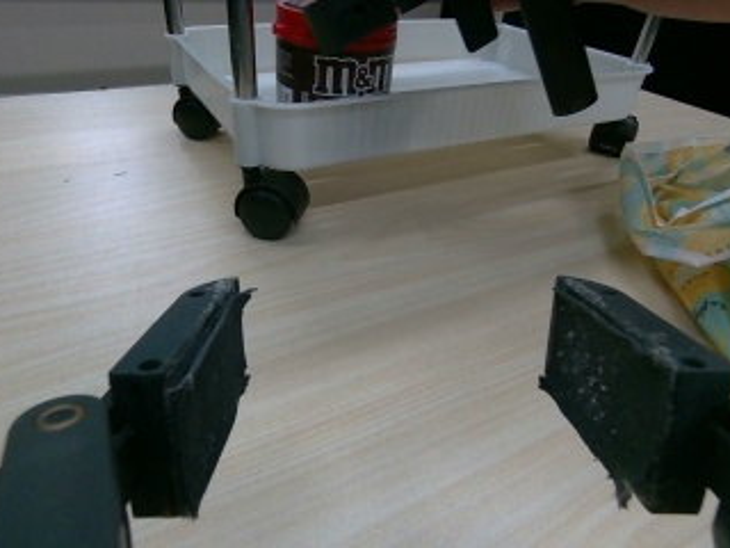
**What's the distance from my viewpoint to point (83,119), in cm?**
41.1

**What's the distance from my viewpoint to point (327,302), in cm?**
24.1

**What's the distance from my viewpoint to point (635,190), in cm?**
30.1

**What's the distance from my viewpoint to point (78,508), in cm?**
4.8

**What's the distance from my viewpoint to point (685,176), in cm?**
33.2

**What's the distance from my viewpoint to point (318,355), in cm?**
21.2

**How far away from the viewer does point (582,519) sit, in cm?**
16.1

